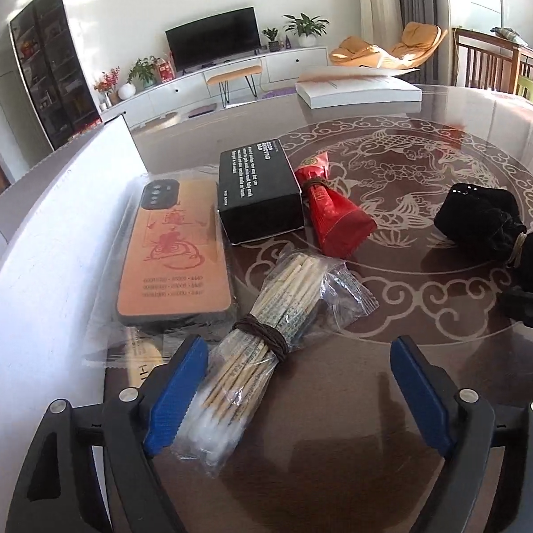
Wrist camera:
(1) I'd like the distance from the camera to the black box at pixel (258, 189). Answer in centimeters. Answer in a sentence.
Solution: The black box at pixel (258, 189) is at a depth of 18.7 centimeters.
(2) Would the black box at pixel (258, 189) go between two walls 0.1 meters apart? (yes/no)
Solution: Yes.
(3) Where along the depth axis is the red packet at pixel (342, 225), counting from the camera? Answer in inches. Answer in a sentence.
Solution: The camera is separated from the red packet at pixel (342, 225) by 6.6 inches.
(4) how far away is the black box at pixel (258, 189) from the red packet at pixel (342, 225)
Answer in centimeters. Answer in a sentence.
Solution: In the real scene, the red packet at pixel (342, 225) and the black box at pixel (258, 189) are separated by 6.6 centimeters, point to point.
